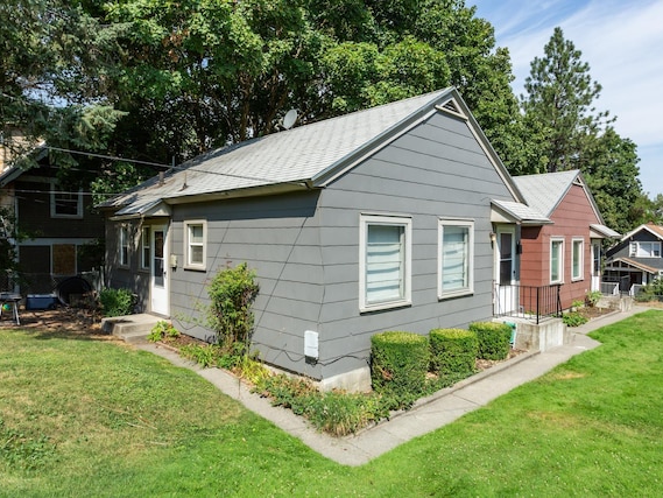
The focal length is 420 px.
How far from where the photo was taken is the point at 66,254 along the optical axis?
59.2ft

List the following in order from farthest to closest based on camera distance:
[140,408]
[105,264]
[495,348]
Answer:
1. [105,264]
2. [495,348]
3. [140,408]

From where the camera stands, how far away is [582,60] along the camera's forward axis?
30407 millimetres

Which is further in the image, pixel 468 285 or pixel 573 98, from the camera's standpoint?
pixel 573 98

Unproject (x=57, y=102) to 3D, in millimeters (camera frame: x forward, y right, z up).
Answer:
(12013, -7684, 4126)

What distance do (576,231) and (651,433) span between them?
11.2 m

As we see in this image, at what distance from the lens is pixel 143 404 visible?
5.87m

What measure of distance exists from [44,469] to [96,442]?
621mm

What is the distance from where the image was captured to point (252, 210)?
8.00 m

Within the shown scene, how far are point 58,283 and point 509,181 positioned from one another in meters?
17.2

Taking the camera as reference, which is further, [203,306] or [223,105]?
[223,105]

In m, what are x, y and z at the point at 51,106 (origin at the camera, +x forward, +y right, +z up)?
(10.27, -6.70, 3.41)

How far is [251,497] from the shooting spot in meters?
4.07

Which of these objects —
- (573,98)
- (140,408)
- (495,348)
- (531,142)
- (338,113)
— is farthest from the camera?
(573,98)

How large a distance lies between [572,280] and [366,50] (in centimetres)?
1139

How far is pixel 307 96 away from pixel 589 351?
15117 millimetres

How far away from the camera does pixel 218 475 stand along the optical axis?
4377 mm

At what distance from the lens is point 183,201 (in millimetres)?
9703

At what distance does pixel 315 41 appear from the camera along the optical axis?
16098 mm

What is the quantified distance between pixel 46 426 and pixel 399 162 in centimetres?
656

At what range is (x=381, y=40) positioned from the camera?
18586 millimetres

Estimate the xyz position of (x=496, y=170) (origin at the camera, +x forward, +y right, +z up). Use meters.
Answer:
(10.68, 4.25, 2.01)
